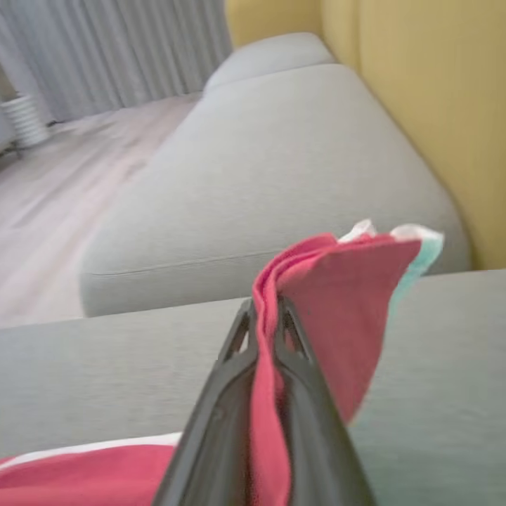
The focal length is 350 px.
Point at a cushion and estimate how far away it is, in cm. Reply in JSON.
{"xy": [289, 51], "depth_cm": 154.8}
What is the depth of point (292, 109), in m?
0.79
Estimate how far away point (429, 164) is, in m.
0.58
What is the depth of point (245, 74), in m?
1.41
